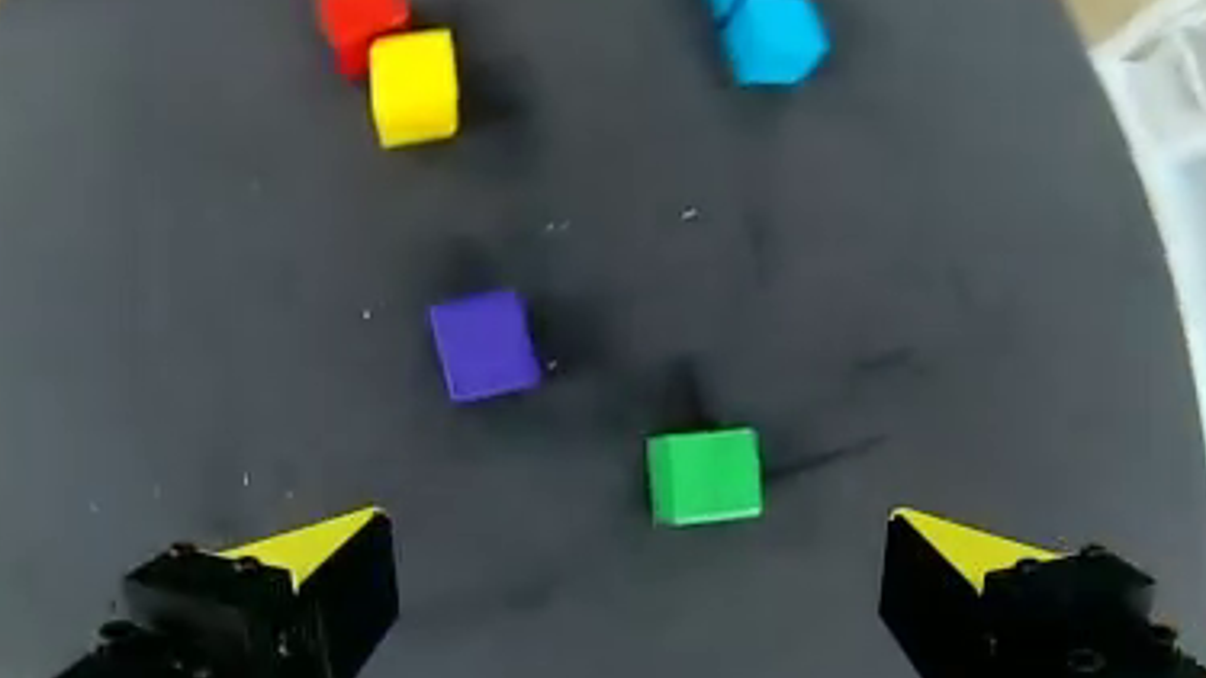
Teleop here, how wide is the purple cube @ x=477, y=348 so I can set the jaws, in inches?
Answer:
1.2 inches
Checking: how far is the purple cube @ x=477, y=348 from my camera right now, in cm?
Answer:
20.8 centimetres
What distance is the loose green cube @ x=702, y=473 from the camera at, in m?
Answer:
0.217 metres
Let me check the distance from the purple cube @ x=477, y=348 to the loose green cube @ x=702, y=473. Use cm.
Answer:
8.3 centimetres
